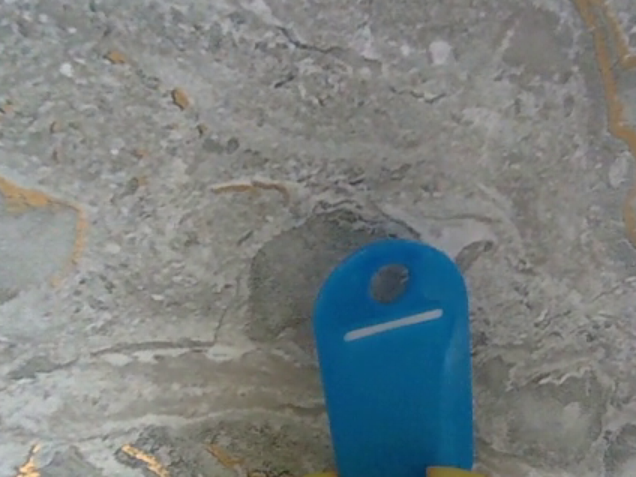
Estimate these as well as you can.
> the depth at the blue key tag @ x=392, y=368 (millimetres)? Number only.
81
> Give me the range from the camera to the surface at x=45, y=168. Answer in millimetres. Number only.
84
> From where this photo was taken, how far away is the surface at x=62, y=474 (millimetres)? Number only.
91
